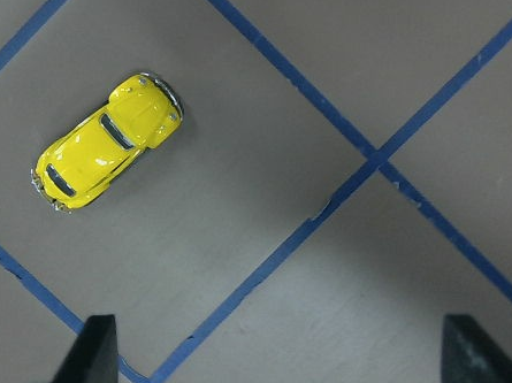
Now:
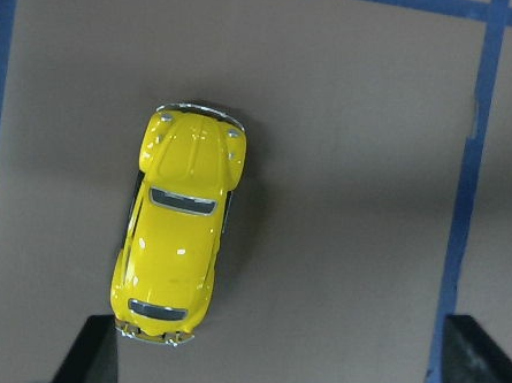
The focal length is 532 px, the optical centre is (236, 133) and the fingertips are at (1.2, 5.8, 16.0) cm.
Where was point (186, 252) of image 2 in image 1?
[99, 160]
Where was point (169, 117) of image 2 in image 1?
[144, 83]
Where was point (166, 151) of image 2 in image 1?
[128, 99]
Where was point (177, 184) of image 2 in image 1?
[120, 121]
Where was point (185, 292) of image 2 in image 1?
[82, 182]
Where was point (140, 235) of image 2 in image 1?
[79, 134]
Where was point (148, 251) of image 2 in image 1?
[78, 145]
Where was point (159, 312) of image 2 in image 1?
[62, 184]
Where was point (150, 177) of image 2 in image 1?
[108, 107]
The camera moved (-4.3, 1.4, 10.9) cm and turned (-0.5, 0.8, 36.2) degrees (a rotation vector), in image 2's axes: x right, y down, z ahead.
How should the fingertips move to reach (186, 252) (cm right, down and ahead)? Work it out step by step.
Same point in image 1: (99, 160)
Lens distortion: small
With the camera's turn undone = (99, 160) rotated by (0.5, -0.8, -36.2) degrees = (133, 234)
Disparity in x = 133 - 186 = -53 px
Pixels from centre = 133 - 236 = -103 px
Depth = (focal length * move right - pixels from centre * move ahead) / disparity = (532 * (-4.3) - (-103) * 10.9) / (-53) = (-2287.6 - (-1122.7)) / (-53) = -1164.9 / (-53) = 22.0 cm
Right of the camera = (x - centre x) * depth / focal length = (186 - 236) * 22.0 / 532 = -2.1 cm
Down from the camera = (y - centre y) * depth / focal length = (252 - 133) * 22.0 / 532 = 4.9 cm
Offset = (right, down, depth) - fingertips = (-2.1, 4.9, 22.0) - (1.2, 5.8, 16.0) = (-3.3, -0.9, 6.0) cm
Would closing now pinch that exact spot? no
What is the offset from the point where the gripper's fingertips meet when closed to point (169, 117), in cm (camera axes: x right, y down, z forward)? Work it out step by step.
Same point in image 1: (144, 83)
Lens distortion: small
With the camera's turn undone = (144, 83) rotated by (0.5, -0.8, -36.2) degrees = (124, 145)
Disparity in x = 124 - 169 = -45 px
Pixels from centre = 124 - 236 = -112 px
Depth = (focal length * move right - pixels from centre * move ahead) / disparity = (532 * (-4.3) - (-112) * 10.9) / (-45) = (-2287.6 - (-1220.8)) / (-45) = -1066.8 / (-45) = 23.7 cm
Right of the camera = (x - centre x) * depth / focal length = (169 - 236) * 23.7 / 532 = -3.0 cm
Down from the camera = (y - centre y) * depth / focal length = (117 - 133) * 23.7 / 532 = -0.7 cm
Offset = (right, down, depth) - fingertips = (-3.0, -0.7, 23.7) - (1.2, 5.8, 16.0) = (-4.2, -6.5, 7.7) cm
Would closing now pinch that exact spot? no
